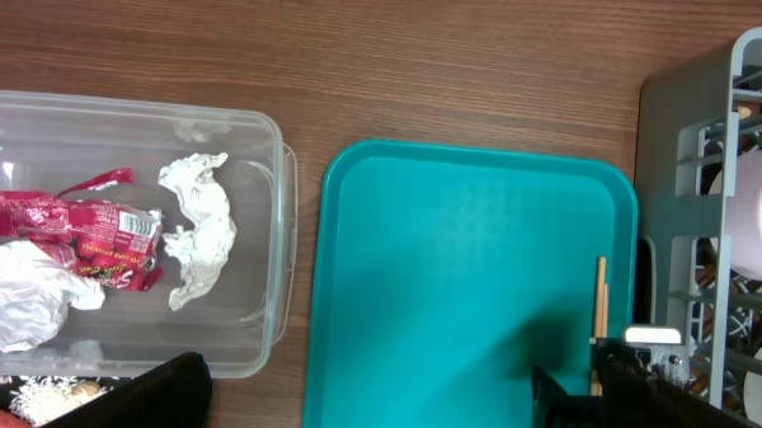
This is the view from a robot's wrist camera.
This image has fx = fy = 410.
Prompt: How far must the end effector move forward until its tips are level with the bare teal tray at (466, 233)? I need it in cm. Format: JSON
Response: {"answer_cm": 28.8}

Prompt: How far does the arm still need to advance before the fingertips are even with the red shiny snack wrapper? I need it in cm. Format: JSON
Response: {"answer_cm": 23.8}

Prompt: Estimate how far the bare teal tray sits to the left or right of the gripper tips. I need it in cm. Format: JSON Count right as positive.
Response: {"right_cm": 5.6}

Prompt: From the wrist camera, does the red shiny snack wrapper show up left or right of the gripper? Format: JSON
Response: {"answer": "left"}

